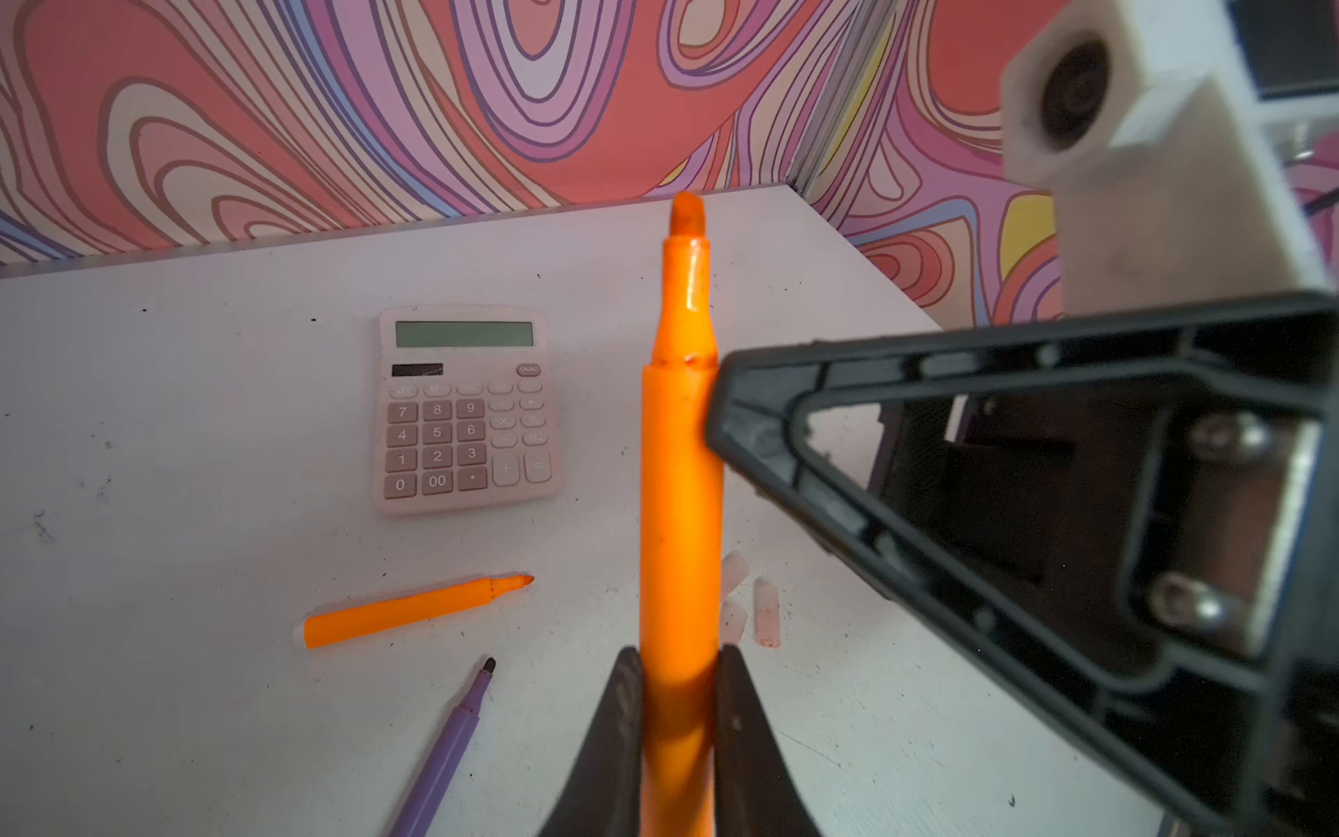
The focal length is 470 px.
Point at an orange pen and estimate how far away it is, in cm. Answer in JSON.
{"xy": [681, 469], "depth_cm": 7.7}
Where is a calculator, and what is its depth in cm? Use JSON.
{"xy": [467, 448], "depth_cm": 32.6}
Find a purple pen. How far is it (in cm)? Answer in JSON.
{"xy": [443, 759], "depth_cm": 23.7}
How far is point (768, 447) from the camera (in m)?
0.074
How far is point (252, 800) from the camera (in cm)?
21.8
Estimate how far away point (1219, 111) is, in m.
0.087
